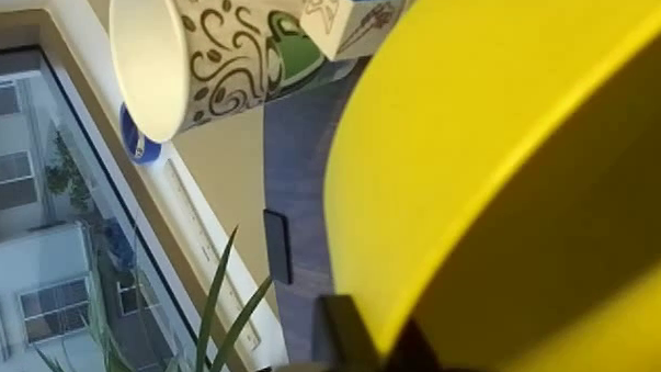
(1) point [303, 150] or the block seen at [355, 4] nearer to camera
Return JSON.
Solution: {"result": "block seen at [355, 4]"}
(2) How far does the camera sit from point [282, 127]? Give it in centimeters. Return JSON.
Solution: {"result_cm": 52.3}
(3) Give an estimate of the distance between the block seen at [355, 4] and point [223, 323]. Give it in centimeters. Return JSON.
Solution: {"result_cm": 65.8}
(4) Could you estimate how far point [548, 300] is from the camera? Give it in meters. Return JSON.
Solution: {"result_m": 0.242}
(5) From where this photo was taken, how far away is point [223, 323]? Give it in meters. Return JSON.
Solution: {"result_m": 0.948}
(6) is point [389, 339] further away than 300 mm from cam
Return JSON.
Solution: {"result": false}
